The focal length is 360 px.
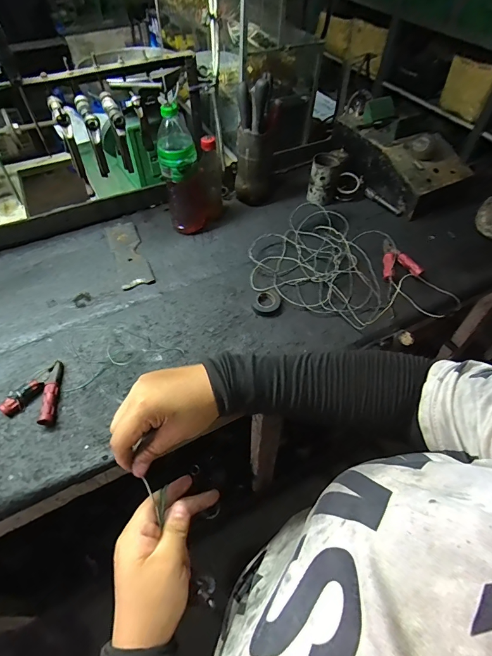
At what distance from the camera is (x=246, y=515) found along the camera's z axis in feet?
3.785

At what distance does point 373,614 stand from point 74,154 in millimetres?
762

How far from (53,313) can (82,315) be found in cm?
6.1

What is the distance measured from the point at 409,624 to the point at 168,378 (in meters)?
0.236

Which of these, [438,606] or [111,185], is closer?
[438,606]

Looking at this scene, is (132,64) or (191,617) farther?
(191,617)

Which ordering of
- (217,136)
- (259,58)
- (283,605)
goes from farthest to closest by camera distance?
(259,58) → (217,136) → (283,605)

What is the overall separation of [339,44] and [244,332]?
2.084 meters

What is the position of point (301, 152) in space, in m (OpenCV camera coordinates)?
(0.169, -0.533, 1.092)

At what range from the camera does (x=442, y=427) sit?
0.300 m

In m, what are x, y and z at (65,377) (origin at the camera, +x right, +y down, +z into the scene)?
(-0.324, 0.089, 0.640)

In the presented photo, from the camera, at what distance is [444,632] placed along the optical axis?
6.53 inches

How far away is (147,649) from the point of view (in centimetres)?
26.7

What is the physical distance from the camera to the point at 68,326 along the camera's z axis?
2.308 ft

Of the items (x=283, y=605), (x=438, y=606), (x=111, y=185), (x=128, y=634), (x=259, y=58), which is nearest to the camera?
(x=438, y=606)

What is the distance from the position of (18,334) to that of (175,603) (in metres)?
0.600

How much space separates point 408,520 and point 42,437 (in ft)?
1.847

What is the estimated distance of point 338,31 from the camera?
1968 mm

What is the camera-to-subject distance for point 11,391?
0.593 metres

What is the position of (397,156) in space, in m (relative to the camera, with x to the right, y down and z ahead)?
(0.363, -0.411, 0.860)

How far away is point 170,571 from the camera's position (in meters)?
0.289

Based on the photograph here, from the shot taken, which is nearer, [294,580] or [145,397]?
[294,580]

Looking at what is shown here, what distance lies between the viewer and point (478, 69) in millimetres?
1302
